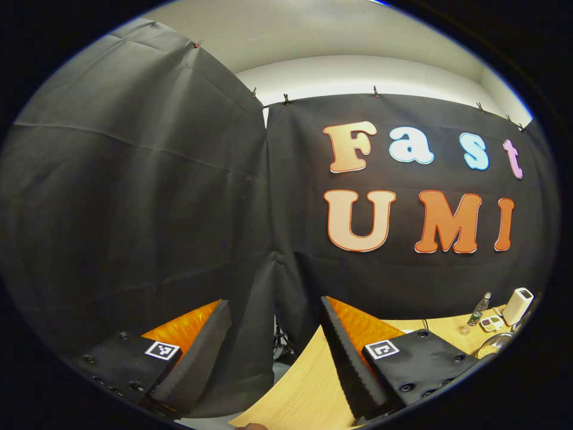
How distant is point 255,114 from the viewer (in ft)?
3.017

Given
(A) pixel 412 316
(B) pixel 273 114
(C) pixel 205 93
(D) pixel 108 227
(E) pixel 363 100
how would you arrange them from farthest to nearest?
(B) pixel 273 114 → (E) pixel 363 100 → (A) pixel 412 316 → (C) pixel 205 93 → (D) pixel 108 227

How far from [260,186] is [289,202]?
182 millimetres

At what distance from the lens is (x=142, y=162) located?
1.127 ft

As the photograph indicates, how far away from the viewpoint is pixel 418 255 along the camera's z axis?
0.666m

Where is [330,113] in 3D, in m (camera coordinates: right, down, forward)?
(0.258, -0.643, 0.915)

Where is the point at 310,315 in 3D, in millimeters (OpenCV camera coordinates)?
(157, 680, 998)

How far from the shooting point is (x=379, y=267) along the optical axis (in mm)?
744

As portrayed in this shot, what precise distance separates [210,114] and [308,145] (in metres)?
0.561

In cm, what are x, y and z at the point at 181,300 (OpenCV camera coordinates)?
(-30.5, 29.0, 44.9)

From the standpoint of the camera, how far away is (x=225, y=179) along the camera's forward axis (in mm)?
681

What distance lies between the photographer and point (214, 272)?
1.974 feet

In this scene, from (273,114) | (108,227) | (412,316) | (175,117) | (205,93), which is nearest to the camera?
(108,227)

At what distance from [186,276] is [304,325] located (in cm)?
89.8

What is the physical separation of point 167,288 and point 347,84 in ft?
4.927

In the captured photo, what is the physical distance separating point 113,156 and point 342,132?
0.966m

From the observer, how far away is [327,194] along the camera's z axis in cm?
90.0

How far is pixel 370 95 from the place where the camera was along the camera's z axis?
0.810 meters

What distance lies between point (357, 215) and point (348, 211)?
4.3cm

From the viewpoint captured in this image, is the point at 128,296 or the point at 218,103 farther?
the point at 218,103

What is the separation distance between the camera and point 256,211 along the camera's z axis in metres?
0.907

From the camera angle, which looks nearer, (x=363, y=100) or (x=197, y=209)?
(x=197, y=209)

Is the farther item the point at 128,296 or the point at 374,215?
the point at 374,215
